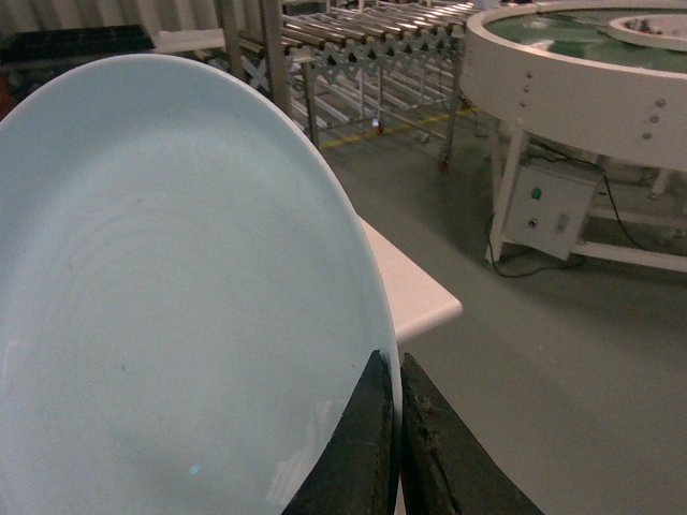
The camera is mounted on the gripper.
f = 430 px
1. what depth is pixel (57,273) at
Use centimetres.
Its depth is about 14.8 cm.
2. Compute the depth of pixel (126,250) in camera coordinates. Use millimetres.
Roughly 139 mm from the viewpoint.
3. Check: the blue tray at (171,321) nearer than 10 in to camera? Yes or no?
Yes
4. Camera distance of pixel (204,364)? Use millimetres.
Looks like 125 mm.
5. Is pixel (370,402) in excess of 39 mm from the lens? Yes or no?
Yes
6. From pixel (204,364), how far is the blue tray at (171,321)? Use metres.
Roughly 0.018 m.
